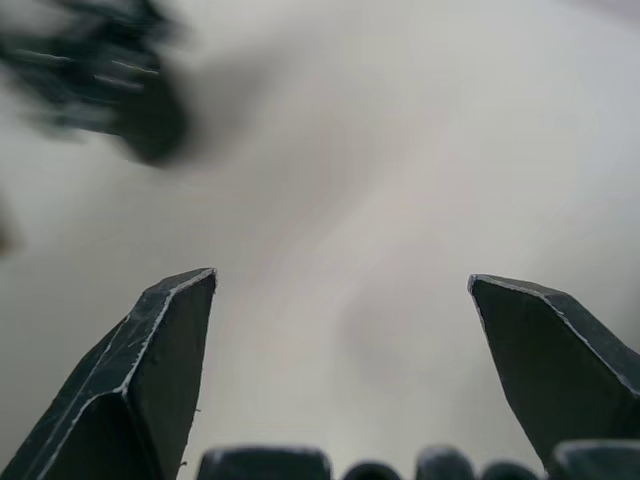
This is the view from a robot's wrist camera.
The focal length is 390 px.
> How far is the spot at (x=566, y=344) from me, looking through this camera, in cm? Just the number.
6.8
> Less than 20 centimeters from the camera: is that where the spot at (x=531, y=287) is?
Yes.
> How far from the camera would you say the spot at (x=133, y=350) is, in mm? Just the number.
61
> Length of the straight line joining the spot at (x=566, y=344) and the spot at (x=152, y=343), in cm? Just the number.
7.0
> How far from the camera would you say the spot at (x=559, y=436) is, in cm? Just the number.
7.1
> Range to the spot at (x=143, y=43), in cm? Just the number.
17.5
